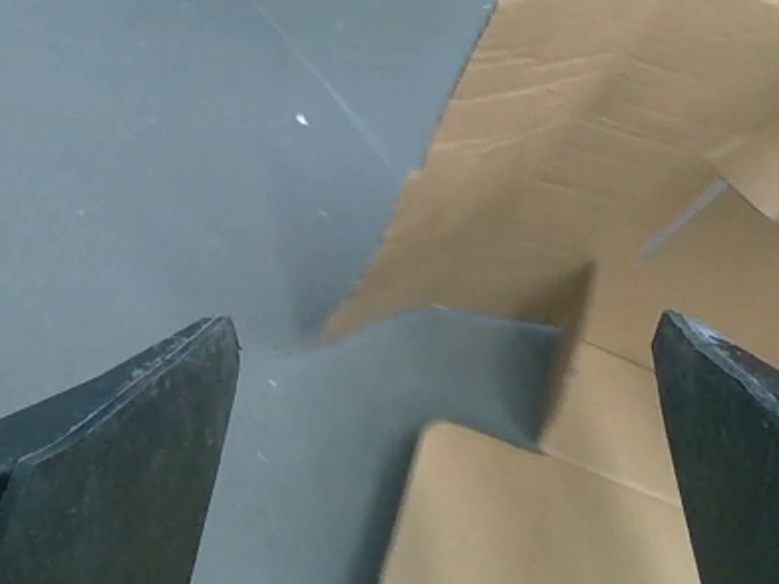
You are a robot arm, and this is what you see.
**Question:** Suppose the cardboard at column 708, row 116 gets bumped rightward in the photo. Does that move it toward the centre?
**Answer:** No.

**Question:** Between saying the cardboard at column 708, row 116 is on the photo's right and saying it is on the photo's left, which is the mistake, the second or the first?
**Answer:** The second.

